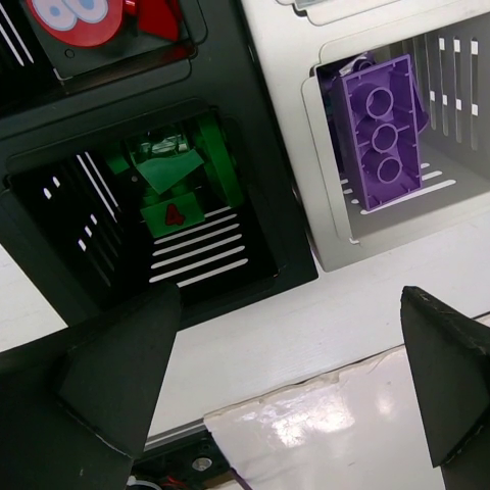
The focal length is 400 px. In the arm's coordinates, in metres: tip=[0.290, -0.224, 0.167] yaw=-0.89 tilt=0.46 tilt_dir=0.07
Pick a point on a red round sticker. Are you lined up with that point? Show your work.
Red round sticker: at (80, 22)
Going straight down, the gripper lands at: (273, 258)
Gap right in the picture: about -0.068 m
Gap up in the picture: about 0.090 m
Picture right, in the arm's axes = (cos(yaw), sin(yaw)) = (cos(-0.89), sin(-0.89)) = (0.629, -0.777)
Picture up, in the arm's axes = (-sin(yaw), cos(yaw)) = (0.777, 0.629)
Move = gap right * picture right + gap up * picture up = -0.068 * (0.629, -0.777) + 0.090 * (0.777, 0.629) = (0.027, 0.109) m
Goal = tip + move = (0.290, -0.224) + (0.027, 0.109) = (0.317, -0.115) m
Distance to move = sqrt(0.027^2 + 0.109^2) = 0.112 m
Lined up (within 0.02 m)? 0.112 >= 0.02, so no
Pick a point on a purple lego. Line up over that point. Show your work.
Purple lego: at (379, 116)
Going straight down, the gripper lands at: (273, 258)
Gap right in the picture: about 0.053 m
Gap up in the picture: about 0.052 m
Picture right, in the arm's axes = (cos(yaw), sin(yaw)) = (cos(-0.89), sin(-0.89)) = (0.629, -0.777)
Picture up, in the arm's axes = (-sin(yaw), cos(yaw)) = (0.777, 0.629)
Move = gap right * picture right + gap up * picture up = 0.053 * (0.629, -0.777) + 0.052 * (0.777, 0.629) = (0.074, -0.008) m
Goal = tip + move = (0.290, -0.224) + (0.074, -0.008) = (0.364, -0.232) m
Distance to move = sqrt(0.074^2 + (-0.008)^2) = 0.074 m
Already lined up (within 0.02 m)? 0.074 >= 0.02, so no
